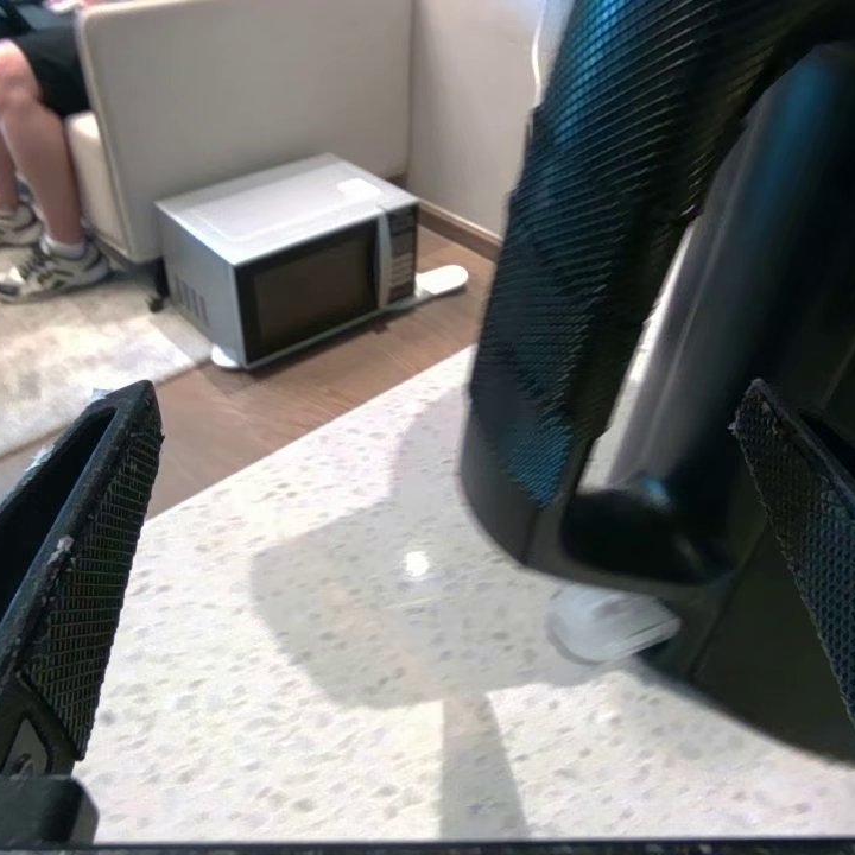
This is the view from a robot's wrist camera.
Q1. Check whether the width of the microwave is under 30cm. Return a boolean.
A1. false

Q2. Depth of the microwave from the viewer? Use cm. Answer in a sentence.
A2. I'd estimate 150cm.

